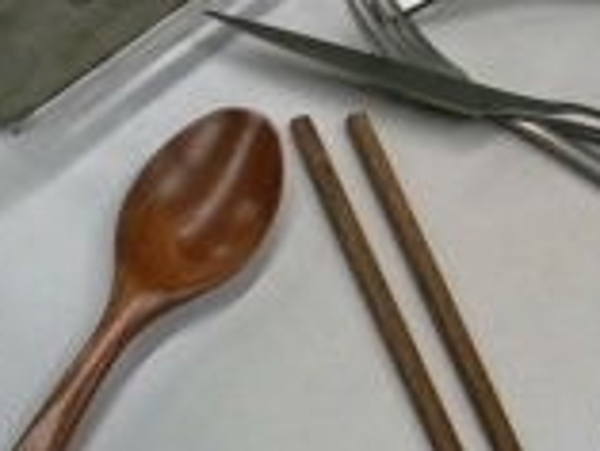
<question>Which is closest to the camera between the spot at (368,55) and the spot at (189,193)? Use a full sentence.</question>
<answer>Of the spot at (368,55) and the spot at (189,193), the lower depth value goes to the spot at (189,193).</answer>
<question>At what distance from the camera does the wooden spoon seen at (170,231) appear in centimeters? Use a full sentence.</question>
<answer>The wooden spoon seen at (170,231) lies at roughly 22.8 cm from the camera.</answer>
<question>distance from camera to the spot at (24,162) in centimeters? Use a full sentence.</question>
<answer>The estimated depth of the spot at (24,162) from the camera is 25.2 cm.</answer>
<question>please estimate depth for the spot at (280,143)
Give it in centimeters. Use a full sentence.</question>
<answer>The z-distance from the camera to the spot at (280,143) is 24.8 cm.</answer>
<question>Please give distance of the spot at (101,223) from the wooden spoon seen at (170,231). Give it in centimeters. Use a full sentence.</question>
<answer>In the real scene, the spot at (101,223) and the wooden spoon seen at (170,231) are separated by 2.7 cm, point to point.</answer>
